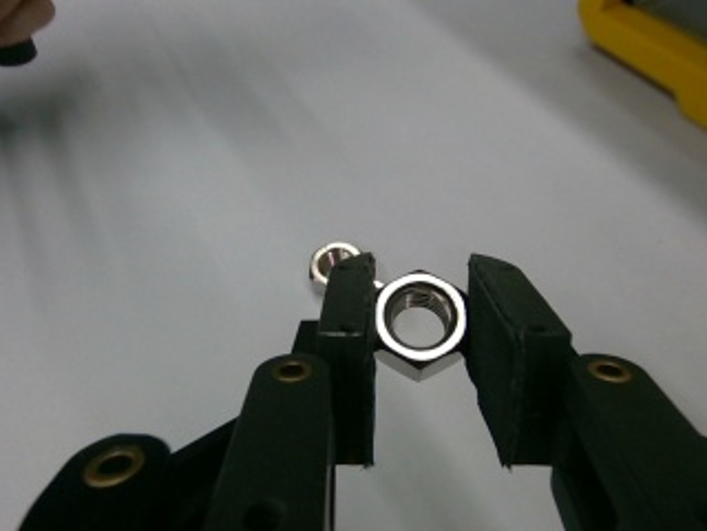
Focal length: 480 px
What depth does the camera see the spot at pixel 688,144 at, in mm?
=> 210 millimetres
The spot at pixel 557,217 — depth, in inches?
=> 7.8 inches
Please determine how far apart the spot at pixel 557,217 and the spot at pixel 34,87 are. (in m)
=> 0.312 metres
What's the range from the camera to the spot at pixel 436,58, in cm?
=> 26.9 centimetres
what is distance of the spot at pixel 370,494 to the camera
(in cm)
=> 15.0 centimetres
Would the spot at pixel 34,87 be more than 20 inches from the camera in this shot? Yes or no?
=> no
